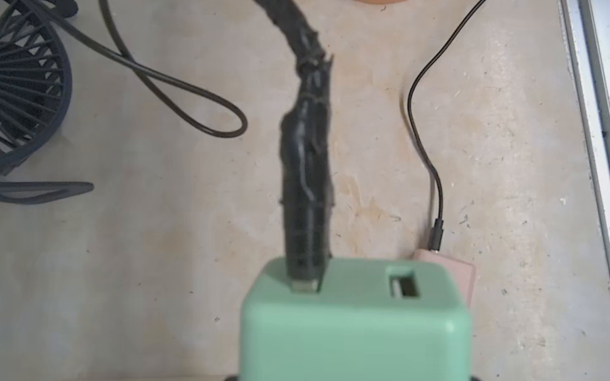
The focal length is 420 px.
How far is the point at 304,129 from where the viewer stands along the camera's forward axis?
0.254ft

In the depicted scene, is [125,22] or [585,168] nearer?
[585,168]

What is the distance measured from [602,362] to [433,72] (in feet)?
0.708

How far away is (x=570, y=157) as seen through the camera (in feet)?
0.950

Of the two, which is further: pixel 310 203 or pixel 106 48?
pixel 106 48

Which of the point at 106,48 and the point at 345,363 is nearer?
the point at 345,363

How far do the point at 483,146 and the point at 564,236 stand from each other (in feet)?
0.260

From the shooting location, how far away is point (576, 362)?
0.282 meters

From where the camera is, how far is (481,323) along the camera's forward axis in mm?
290

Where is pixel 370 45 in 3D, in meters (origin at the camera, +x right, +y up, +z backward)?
(0.051, 0.104, -0.311)

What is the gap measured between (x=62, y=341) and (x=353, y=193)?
8.90 inches

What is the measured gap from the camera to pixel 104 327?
12.56 inches

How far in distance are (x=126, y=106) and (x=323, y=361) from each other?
0.986 ft

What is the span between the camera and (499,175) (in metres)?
0.295

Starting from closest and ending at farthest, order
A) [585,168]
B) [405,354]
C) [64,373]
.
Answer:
1. [405,354]
2. [585,168]
3. [64,373]

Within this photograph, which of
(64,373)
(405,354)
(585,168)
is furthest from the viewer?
(64,373)

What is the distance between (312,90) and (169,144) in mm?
264

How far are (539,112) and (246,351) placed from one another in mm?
294

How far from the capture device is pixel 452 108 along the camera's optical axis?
301 millimetres

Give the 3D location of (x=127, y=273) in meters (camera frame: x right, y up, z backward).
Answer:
(-0.125, -0.054, -0.320)

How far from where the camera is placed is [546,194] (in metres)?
0.290

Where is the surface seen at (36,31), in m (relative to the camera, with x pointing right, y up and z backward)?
(-0.173, 0.098, -0.279)

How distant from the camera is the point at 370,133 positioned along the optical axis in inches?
12.08
